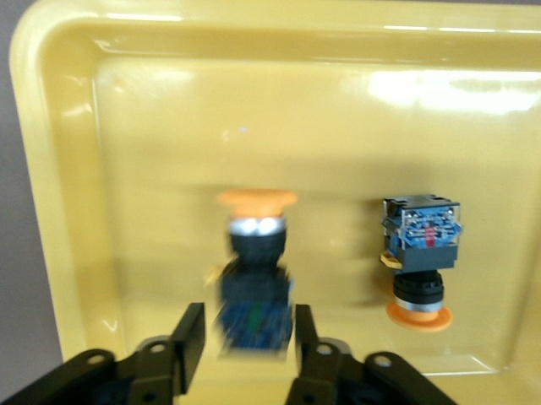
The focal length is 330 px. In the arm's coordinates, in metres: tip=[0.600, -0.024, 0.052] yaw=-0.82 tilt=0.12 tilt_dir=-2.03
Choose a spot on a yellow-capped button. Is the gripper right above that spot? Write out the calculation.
Yellow-capped button: at (254, 279)
Where the gripper would land: (251, 322)
Offset right in the image ≈ 0.002 m
Offset up in the image ≈ 0.021 m
Image right, in the arm's axes = (cos(yaw), sin(yaw)) = (cos(-0.82), sin(-0.82)) = (0.682, -0.731)
Image up, in the arm's axes = (-sin(yaw), cos(yaw)) = (0.731, 0.682)
Move = offset right · image right + offset up · image up = 0.002 · (0.682, -0.731) + 0.021 · (0.731, 0.682) = (0.017, 0.013) m
Target = tip + move = (0.600, -0.024) + (0.017, 0.013) = (0.617, -0.011) m
Length of the move = √(0.017² + 0.013²) = 0.021 m
Lined up (within 0.02 m)? 0.021 ≥ 0.02, so no
